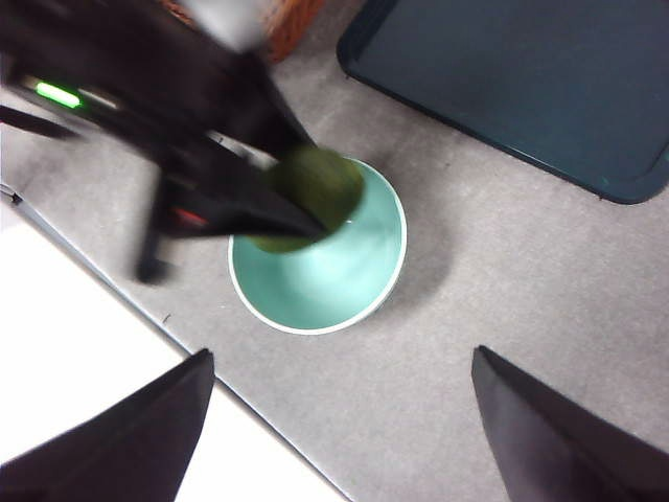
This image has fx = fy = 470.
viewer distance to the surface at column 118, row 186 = 43.0 cm
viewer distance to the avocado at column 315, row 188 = 23.0 cm
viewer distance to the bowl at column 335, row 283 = 34.1 cm
